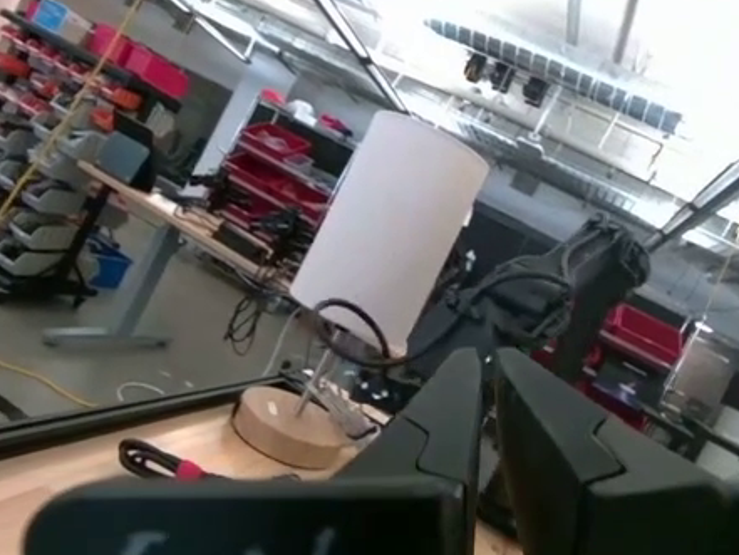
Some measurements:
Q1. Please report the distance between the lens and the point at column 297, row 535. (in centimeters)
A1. 3.7 centimeters

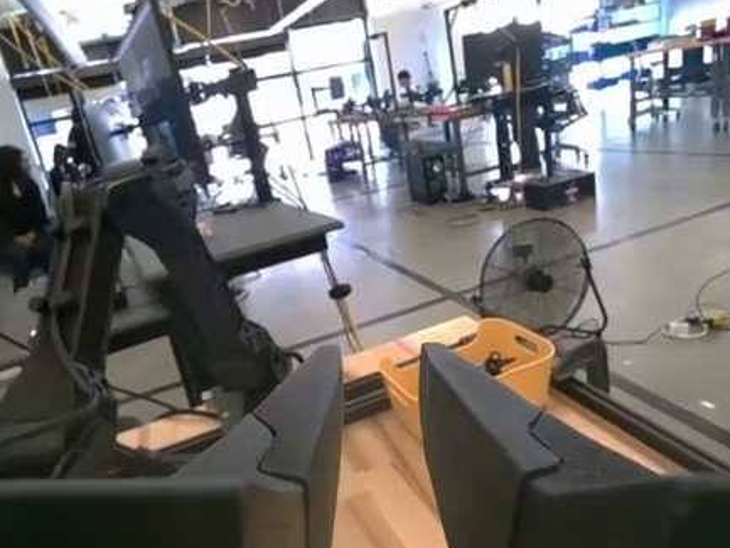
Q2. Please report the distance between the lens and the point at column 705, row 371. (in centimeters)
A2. 215.9 centimeters

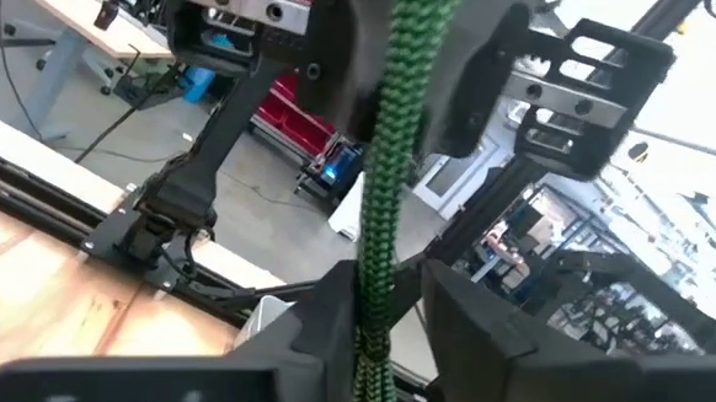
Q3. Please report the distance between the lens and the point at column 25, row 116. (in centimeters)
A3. 197.9 centimeters

